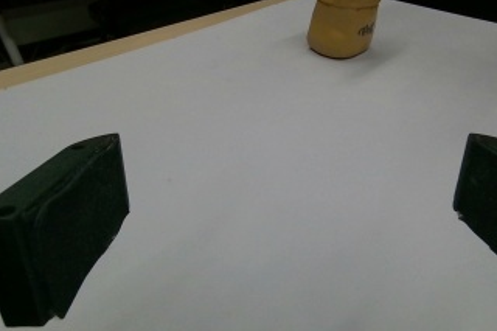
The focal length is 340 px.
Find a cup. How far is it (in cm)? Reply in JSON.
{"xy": [345, 17], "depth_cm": 37.4}
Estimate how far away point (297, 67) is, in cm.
38.6
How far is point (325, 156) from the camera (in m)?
0.263
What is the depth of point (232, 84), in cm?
35.0
